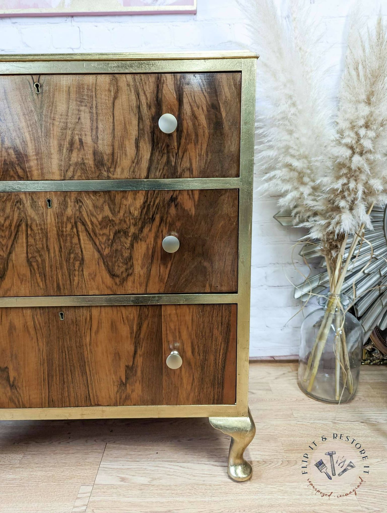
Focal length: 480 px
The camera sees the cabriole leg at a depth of 93.9 cm.
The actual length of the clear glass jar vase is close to 26.3 cm.
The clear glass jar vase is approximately 14.9 cm in width.
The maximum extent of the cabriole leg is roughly 12.4 cm.
